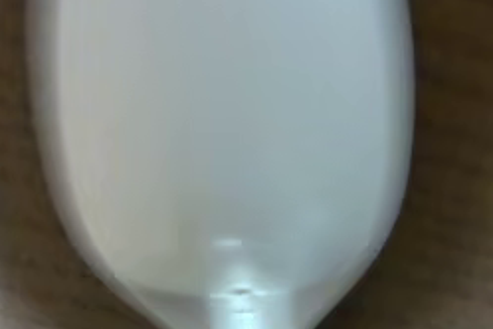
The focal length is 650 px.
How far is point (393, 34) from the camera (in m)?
0.07
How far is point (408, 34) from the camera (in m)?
0.07
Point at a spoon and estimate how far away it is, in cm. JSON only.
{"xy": [222, 64], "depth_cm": 6.5}
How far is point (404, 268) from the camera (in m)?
0.08
